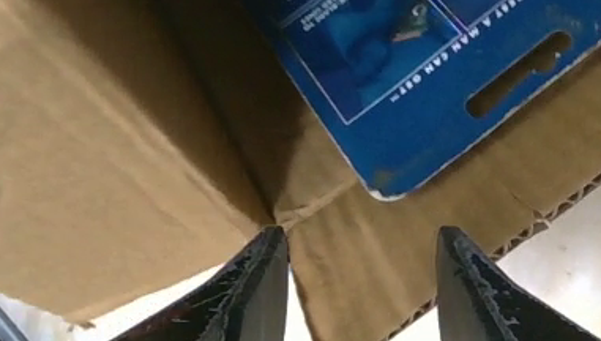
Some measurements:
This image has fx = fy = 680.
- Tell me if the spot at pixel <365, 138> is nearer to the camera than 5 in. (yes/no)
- no
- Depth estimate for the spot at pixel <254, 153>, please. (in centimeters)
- 26.0 cm
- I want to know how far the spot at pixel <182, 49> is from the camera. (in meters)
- 0.288 m
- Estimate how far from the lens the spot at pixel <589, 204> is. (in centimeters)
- 22.5 cm
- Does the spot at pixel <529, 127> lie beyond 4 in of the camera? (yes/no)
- yes
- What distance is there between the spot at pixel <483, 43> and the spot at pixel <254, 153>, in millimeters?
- 98 mm
